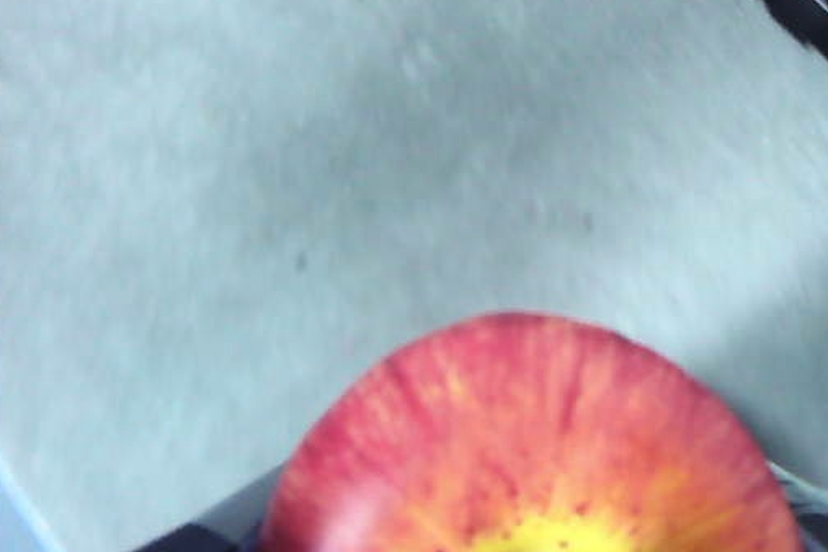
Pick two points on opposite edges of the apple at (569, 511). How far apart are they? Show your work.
Actual span ≈ 7.6 cm
Endpoints: (268, 511), (789, 511)
Apparent span = 789 - 268 = 521 px
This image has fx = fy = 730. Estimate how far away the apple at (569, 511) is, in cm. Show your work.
Depth = focal length × actual span / apparent span = 730 × 7.6 / 521 = 10.6 cm
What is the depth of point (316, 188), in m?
0.31
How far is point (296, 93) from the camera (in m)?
0.32
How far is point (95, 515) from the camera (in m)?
0.30
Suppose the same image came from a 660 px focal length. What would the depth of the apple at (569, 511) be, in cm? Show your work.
Depth = focal length × actual span / apparent span = 660 × 7.6 / 521 = 9.6 cm
